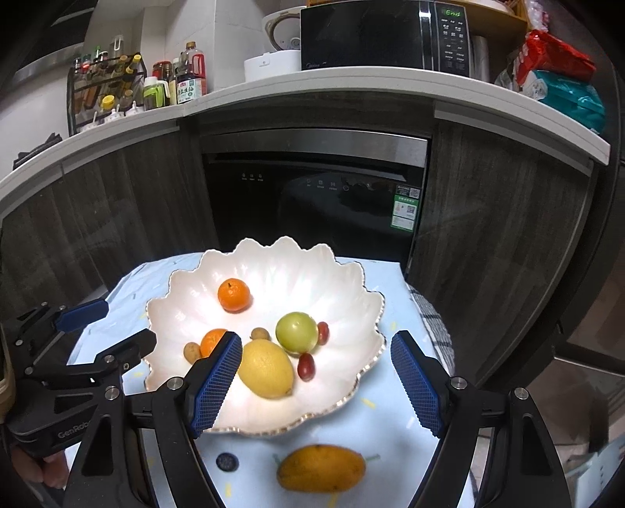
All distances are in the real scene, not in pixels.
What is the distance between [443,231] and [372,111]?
9.82 inches

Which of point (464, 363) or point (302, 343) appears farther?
point (464, 363)

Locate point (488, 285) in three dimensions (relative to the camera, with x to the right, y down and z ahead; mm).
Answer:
(346, 31, 392)

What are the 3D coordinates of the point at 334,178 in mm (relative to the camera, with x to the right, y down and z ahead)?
(35, -179, 449)

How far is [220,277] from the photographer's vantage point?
0.343 meters

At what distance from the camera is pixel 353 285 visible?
30.2cm

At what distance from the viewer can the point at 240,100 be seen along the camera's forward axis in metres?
0.407

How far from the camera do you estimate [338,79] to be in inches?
11.91

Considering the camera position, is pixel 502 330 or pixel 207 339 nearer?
pixel 207 339

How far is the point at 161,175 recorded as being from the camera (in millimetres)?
535

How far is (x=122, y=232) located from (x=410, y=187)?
0.684 m

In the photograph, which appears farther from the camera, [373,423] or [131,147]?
[131,147]

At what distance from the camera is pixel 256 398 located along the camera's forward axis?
225mm

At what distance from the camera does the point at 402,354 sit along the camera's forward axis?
0.330ft

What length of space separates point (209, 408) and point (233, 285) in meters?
0.256

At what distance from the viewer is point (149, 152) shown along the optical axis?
473mm

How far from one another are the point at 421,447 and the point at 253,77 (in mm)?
990
